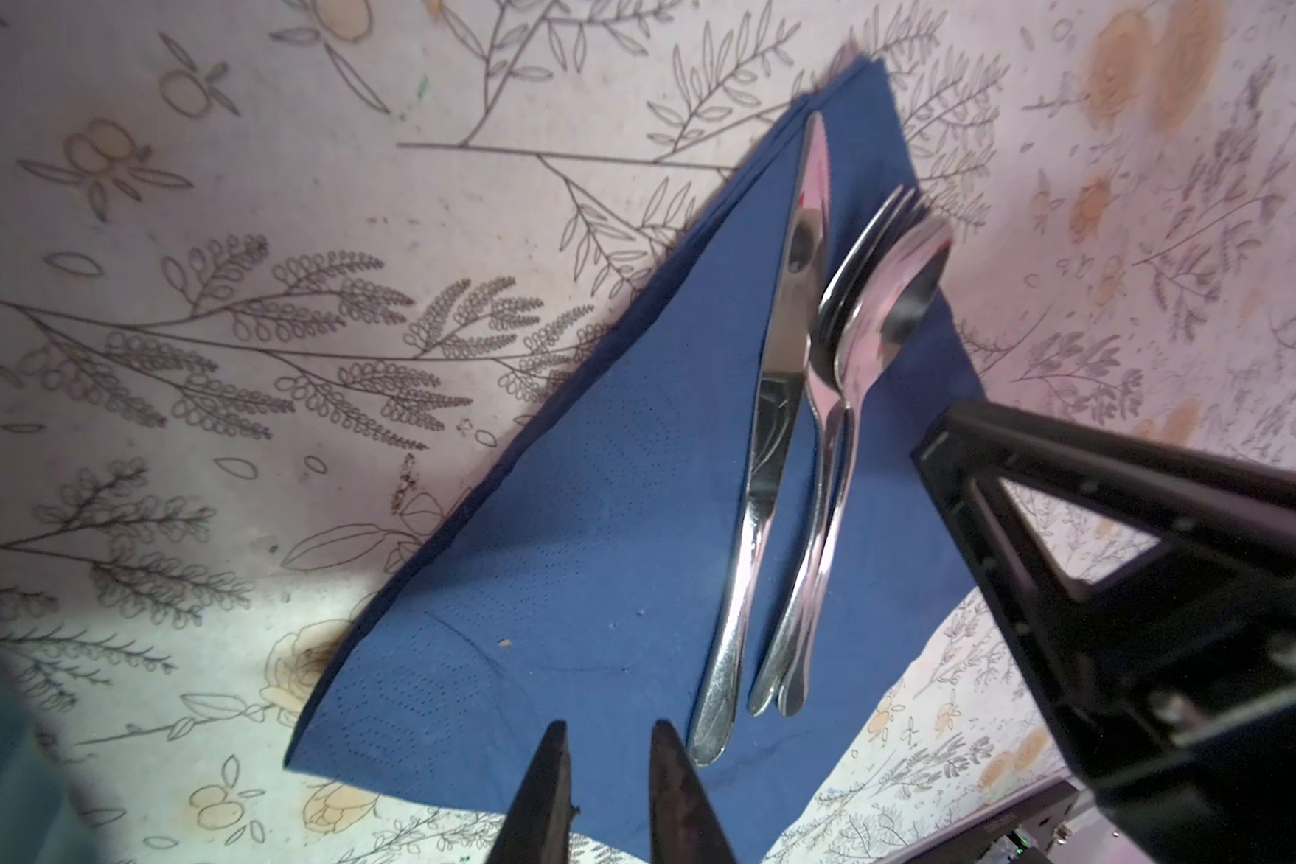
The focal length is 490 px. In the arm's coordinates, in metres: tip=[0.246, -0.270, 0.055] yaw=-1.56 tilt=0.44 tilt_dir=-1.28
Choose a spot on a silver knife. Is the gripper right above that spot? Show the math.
Silver knife: pixel (803, 253)
Going straight down, the gripper lands at: (540, 616)
Offset right in the image ≈ 0.072 m
Offset up in the image ≈ 0.084 m
Image right, in the arm's axes = (cos(yaw), sin(yaw)) = (cos(-1.56), sin(-1.56)) = (0.011, -1.000)
Image up, in the arm's axes = (-sin(yaw), cos(yaw)) = (1.000, 0.011)
Move = offset right × image right + offset up × image up = 0.072 × (0.011, -1.000) + 0.084 × (1.000, 0.011) = (0.085, -0.071) m
Target = tip + move = (0.246, -0.270) + (0.085, -0.071) = (0.331, -0.341) m
Distance to move = √(0.085² + (-0.071)²) = 0.111 m
Lined up (within 0.02 m)? 0.111 ≥ 0.02, so no
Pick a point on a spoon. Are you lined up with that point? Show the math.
Spoon: pixel (891, 308)
Going straight down, the gripper lands at: (540, 616)
Offset right in the image ≈ 0.099 m
Offset up in the image ≈ 0.072 m
Image right, in the arm's axes = (cos(yaw), sin(yaw)) = (cos(-1.56), sin(-1.56)) = (0.011, -1.000)
Image up, in the arm's axes = (-sin(yaw), cos(yaw)) = (1.000, 0.011)
Move = offset right × image right + offset up × image up = 0.099 × (0.011, -1.000) + 0.072 × (1.000, 0.011) = (0.073, -0.098) m
Target = tip + move = (0.246, -0.270) + (0.073, -0.098) = (0.319, -0.368) m
Distance to move = √(0.073² + (-0.098)²) = 0.122 m
Lined up (within 0.02 m)? 0.122 ≥ 0.02, so no
